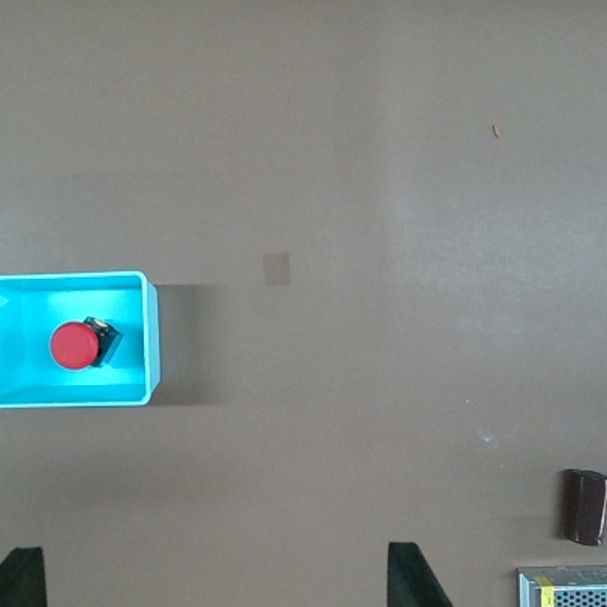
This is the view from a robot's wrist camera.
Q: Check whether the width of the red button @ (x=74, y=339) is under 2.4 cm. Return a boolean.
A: false
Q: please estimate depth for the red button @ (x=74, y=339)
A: 45.3 cm
